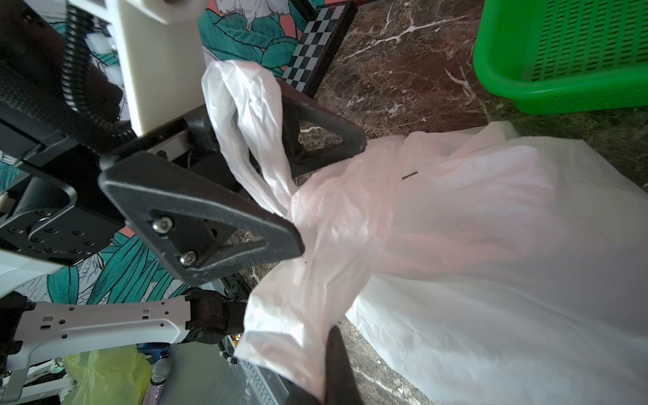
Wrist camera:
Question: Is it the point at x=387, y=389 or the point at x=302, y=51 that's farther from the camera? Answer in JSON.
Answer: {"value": "point at x=302, y=51"}

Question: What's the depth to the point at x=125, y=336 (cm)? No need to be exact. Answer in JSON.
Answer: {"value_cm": 35}

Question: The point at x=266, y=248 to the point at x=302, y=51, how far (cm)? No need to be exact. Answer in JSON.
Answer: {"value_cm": 67}

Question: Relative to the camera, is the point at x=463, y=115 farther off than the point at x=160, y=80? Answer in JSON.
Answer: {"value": true}

